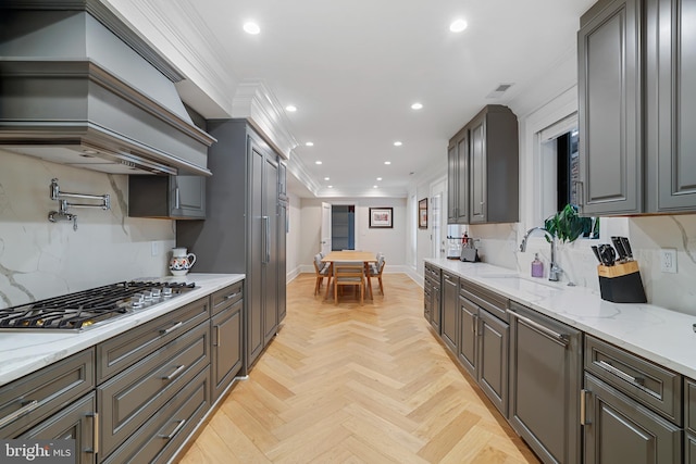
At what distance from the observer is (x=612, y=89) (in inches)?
59.0

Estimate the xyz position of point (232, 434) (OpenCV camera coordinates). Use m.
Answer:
(-0.75, 1.31, 1.89)

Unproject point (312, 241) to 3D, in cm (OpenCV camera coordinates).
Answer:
(-110, 30, 902)

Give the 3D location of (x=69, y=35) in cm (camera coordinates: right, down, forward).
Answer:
(-120, -85, 125)

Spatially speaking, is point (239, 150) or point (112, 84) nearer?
point (112, 84)

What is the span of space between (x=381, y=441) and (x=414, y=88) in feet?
9.12

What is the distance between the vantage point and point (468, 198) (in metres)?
3.41

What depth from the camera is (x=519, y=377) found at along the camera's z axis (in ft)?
5.71

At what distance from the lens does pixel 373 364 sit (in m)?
2.85

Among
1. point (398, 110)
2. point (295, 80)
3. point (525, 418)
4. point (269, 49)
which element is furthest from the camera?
point (398, 110)

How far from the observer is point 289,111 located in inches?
124

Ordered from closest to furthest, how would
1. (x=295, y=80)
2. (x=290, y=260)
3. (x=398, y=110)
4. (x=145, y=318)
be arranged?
1. (x=145, y=318)
2. (x=295, y=80)
3. (x=398, y=110)
4. (x=290, y=260)

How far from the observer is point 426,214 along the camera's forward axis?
6.63 metres

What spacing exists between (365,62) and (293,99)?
0.94 m

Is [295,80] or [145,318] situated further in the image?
[295,80]

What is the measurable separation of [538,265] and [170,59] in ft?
10.3

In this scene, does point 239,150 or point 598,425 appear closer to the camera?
point 598,425

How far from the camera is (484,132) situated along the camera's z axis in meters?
2.99

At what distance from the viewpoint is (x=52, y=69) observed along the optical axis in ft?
3.71

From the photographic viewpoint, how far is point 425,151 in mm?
4797

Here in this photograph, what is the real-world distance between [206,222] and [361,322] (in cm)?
256

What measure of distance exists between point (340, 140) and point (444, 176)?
2208 mm

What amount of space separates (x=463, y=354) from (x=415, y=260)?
5.02 metres
